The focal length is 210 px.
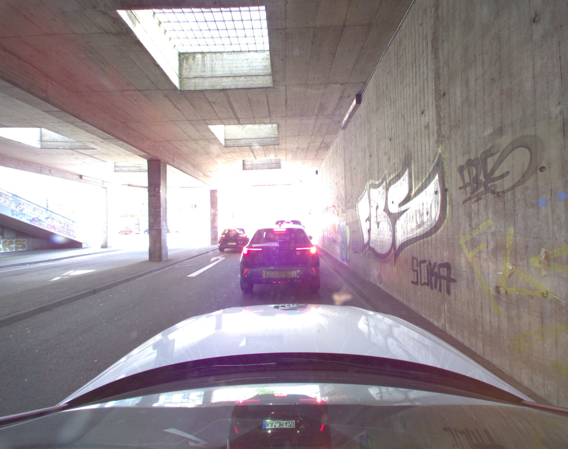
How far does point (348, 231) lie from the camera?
7.07m

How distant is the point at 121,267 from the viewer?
24.2ft

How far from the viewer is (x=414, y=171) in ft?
11.1

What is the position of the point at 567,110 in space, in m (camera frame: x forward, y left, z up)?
(1.54, -2.03, 0.81)

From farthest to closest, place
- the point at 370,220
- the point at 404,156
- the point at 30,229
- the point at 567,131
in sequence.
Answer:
the point at 30,229
the point at 370,220
the point at 404,156
the point at 567,131

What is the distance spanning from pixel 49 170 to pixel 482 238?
1842cm

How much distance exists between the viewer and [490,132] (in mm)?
2148

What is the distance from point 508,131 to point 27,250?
2215 cm

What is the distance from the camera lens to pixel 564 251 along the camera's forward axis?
1584 mm

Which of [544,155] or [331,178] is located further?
[331,178]

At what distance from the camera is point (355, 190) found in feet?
20.5

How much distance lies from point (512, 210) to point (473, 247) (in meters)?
0.56

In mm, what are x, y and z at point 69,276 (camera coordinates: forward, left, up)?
(6694, 6891, -1645)

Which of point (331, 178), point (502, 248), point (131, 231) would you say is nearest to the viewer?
point (502, 248)

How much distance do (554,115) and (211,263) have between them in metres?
8.89

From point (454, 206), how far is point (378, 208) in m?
2.17

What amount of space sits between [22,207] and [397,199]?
62.1 ft

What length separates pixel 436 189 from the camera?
2.90 m

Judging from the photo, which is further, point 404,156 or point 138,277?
point 138,277

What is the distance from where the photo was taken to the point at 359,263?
6079mm

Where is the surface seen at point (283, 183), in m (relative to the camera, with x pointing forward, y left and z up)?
(17.39, 0.36, 3.21)

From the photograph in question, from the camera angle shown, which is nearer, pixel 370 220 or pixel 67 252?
pixel 370 220

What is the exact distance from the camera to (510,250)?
1952 millimetres
